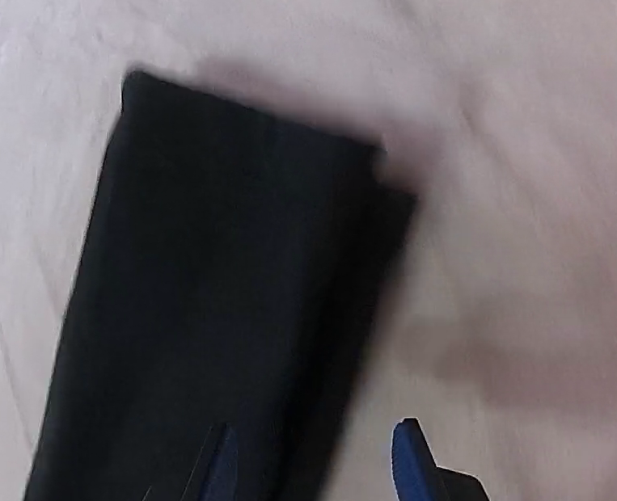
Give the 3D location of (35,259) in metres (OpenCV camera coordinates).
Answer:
(-0.178, 0.002, 0.294)

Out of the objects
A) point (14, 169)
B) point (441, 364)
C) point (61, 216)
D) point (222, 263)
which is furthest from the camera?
point (14, 169)

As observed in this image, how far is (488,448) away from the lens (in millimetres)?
141

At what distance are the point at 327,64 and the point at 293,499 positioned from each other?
0.170 meters

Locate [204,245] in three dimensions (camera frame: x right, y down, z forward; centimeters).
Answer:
(-4.1, -0.3, 19.5)

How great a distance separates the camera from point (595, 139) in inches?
5.37

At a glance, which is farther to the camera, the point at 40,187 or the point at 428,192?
the point at 40,187

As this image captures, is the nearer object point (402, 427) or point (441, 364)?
point (402, 427)

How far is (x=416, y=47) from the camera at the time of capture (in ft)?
0.557

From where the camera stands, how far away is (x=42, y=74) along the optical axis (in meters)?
0.316

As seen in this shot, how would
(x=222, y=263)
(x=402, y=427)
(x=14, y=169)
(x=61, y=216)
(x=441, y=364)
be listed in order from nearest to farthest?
(x=402, y=427), (x=441, y=364), (x=222, y=263), (x=61, y=216), (x=14, y=169)

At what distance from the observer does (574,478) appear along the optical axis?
0.416 feet

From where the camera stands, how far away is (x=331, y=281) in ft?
0.569

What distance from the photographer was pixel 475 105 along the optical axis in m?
0.157

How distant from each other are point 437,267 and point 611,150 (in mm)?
69

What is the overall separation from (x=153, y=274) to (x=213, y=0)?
138mm

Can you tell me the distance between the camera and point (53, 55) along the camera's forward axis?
1.017 feet

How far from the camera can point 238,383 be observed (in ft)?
0.601

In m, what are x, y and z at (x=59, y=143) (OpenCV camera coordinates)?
(-0.159, -0.072, 0.288)

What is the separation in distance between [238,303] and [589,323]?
0.122m

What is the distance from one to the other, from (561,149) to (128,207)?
17.4 cm

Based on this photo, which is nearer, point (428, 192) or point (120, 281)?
point (428, 192)

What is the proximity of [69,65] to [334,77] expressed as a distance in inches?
8.26
